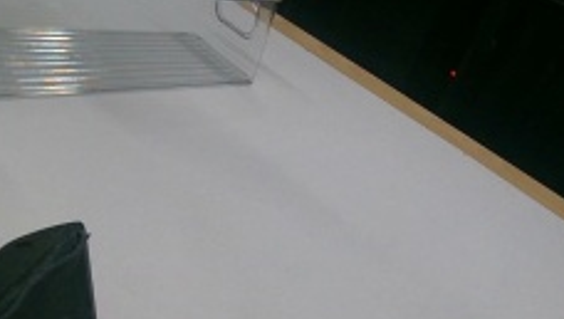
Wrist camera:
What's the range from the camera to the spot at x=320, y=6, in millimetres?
approx. 1624 millimetres
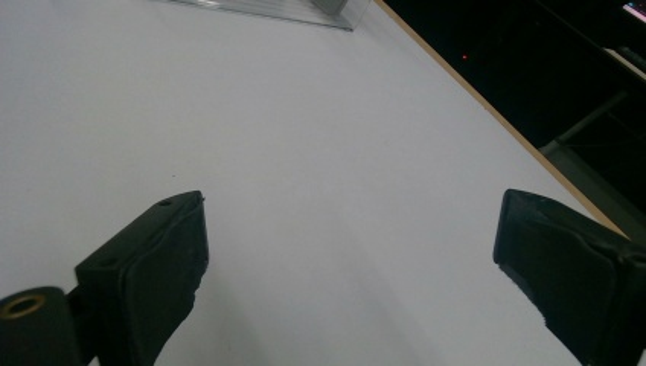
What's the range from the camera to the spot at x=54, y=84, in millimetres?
approx. 170 millimetres
